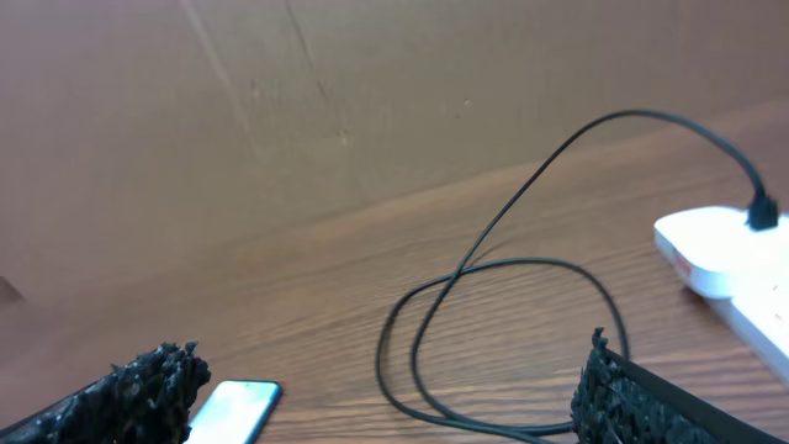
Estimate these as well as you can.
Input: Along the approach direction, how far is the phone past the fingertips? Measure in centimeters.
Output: 16.1 centimetres.
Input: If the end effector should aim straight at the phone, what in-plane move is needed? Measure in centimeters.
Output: Left: 13.7 centimetres and down: 22.2 centimetres.
